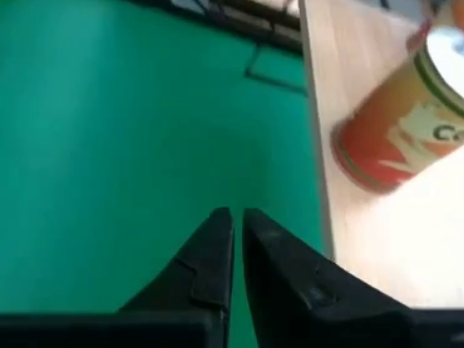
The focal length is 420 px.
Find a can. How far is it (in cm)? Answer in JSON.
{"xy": [450, 93], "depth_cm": 23.1}
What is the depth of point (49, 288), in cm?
32.7
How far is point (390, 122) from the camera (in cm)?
26.8
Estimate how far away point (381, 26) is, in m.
0.43
